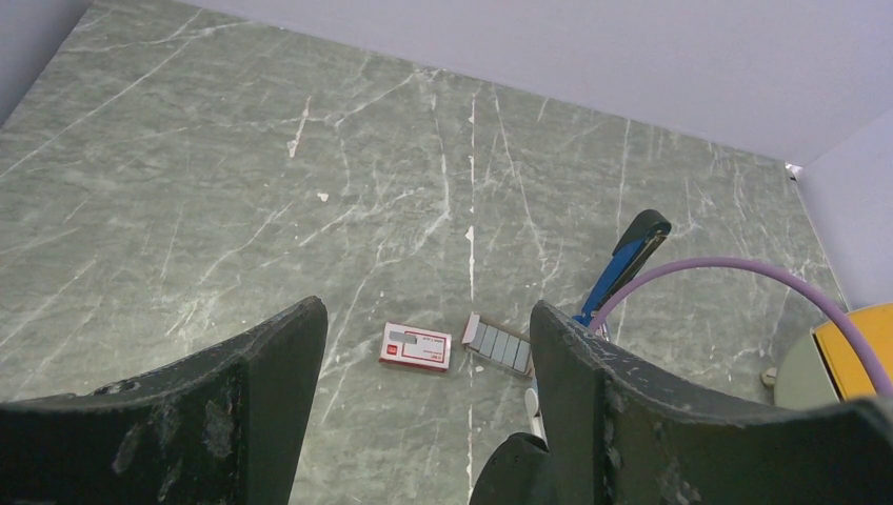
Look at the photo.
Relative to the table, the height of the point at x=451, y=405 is 0.0 cm.
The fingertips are 31.2 cm off the table.
